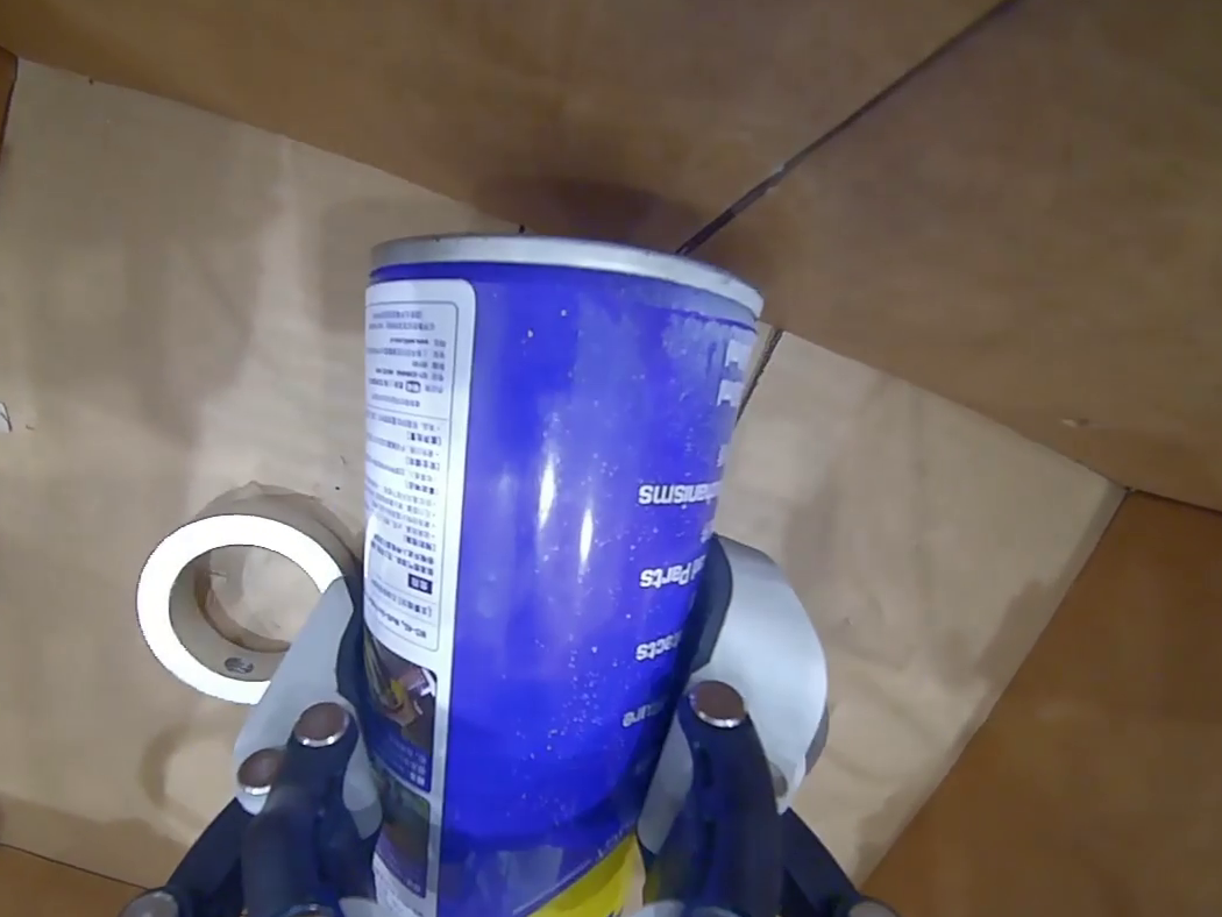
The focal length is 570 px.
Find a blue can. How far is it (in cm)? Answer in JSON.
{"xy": [553, 399], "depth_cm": 6.9}
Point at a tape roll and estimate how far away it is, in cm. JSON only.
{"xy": [284, 524], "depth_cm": 13.4}
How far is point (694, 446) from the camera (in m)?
0.08
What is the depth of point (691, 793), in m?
0.08
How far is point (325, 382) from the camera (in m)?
0.13
